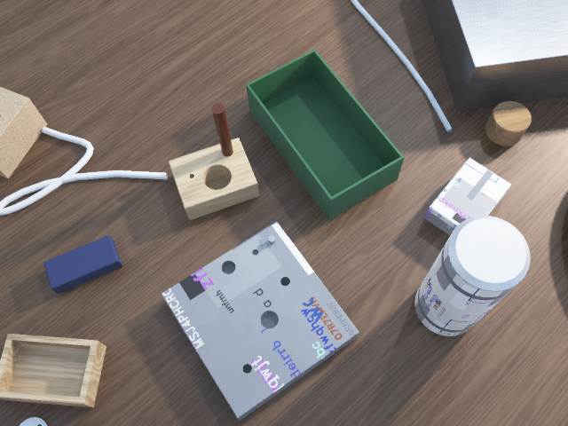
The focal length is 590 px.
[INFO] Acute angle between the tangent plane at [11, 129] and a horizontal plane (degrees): 89°
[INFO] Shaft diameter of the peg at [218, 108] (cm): 1 centimetre
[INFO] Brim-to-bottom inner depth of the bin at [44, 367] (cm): 2 centimetres
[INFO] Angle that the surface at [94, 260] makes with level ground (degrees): 0°
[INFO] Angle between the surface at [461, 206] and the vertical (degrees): 90°
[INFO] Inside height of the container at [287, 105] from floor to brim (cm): 4 centimetres
